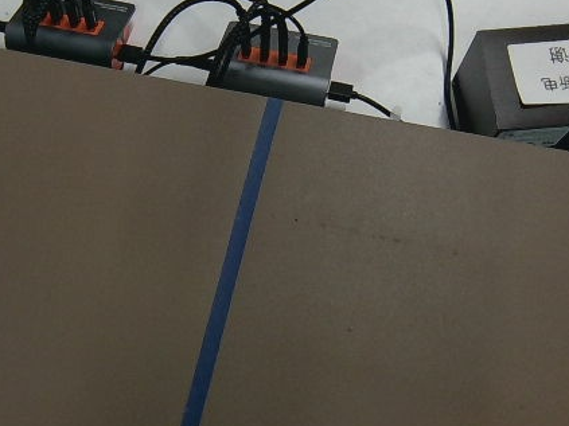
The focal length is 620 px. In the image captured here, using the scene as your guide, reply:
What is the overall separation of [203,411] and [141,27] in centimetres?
35.2

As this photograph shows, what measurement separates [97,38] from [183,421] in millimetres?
320

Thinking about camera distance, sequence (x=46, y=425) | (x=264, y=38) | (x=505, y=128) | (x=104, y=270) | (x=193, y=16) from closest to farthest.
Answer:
(x=46, y=425) < (x=104, y=270) < (x=505, y=128) < (x=264, y=38) < (x=193, y=16)

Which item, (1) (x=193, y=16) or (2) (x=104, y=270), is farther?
(1) (x=193, y=16)

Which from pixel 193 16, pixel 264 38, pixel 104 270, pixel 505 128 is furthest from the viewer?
pixel 193 16

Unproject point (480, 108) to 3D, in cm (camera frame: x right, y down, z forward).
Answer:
(14.4, -7.7, 47.2)

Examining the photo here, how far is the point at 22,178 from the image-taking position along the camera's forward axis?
0.386 metres

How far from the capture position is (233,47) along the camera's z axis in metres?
0.453

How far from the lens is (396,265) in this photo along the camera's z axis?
372 mm

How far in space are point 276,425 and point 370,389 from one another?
0.056 metres

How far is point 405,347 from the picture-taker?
0.356 metres

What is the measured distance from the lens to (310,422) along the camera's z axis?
1.118ft

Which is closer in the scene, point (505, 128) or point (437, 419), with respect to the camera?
point (437, 419)

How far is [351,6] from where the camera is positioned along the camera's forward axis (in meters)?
0.556

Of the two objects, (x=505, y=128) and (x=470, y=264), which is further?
(x=505, y=128)

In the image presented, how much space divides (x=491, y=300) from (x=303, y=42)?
0.240m

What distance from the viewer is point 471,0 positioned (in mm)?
560

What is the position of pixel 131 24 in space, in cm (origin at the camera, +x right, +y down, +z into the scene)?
(-13.1, -16.1, 53.2)

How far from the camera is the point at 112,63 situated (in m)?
0.501

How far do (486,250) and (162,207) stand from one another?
19.7cm

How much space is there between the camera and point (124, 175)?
1.272 ft

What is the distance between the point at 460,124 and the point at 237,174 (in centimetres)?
21.5

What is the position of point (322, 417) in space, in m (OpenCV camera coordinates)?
(0.021, 0.113, 0.342)
